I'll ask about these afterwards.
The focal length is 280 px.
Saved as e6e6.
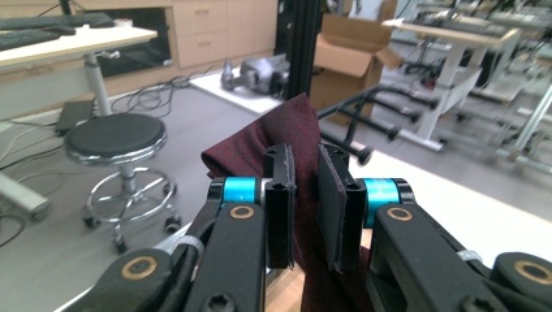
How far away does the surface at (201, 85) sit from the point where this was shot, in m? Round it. Somewhere near 2.4 m.
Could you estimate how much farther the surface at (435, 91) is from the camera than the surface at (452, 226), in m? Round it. It's 1.3 m farther away.
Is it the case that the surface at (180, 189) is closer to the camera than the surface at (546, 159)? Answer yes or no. Yes.
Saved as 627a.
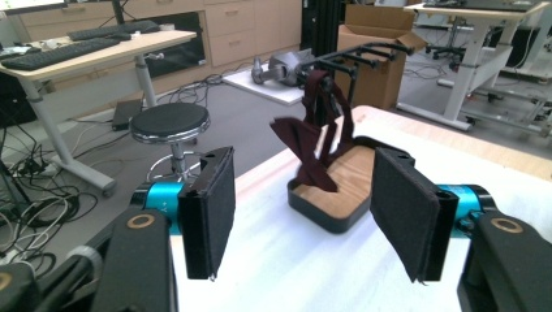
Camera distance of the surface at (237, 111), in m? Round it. Around 2.2 m.
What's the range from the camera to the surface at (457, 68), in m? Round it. Depth: 2.8 m.
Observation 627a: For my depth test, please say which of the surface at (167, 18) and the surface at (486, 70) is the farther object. I'd go with the surface at (167, 18).
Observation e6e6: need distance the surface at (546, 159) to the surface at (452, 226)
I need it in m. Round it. Somewhere around 1.8 m.
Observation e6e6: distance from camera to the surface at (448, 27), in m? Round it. I'd estimate 1.6 m.
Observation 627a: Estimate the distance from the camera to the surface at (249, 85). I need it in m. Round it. The surface at (249, 85) sits about 2.5 m away.
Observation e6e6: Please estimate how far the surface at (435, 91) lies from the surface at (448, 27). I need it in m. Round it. About 0.4 m apart.
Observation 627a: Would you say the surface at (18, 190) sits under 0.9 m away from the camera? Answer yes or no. No.
